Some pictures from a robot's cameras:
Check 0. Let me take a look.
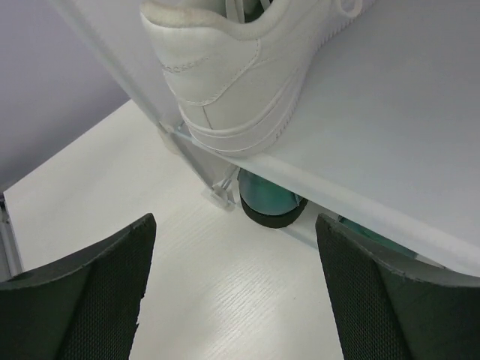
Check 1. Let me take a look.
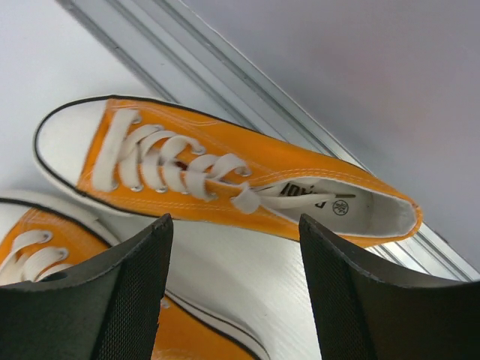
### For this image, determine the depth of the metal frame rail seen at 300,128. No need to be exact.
24 centimeters

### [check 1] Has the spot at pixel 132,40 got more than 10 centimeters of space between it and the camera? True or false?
True

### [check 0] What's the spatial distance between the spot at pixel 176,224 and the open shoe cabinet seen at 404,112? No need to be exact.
28 centimeters

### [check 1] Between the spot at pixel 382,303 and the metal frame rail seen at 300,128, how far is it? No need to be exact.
19 centimeters

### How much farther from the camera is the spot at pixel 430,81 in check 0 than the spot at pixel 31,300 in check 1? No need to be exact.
16 centimeters

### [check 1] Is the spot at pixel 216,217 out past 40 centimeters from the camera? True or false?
False

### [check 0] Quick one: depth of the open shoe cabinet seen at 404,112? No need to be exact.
20 centimeters

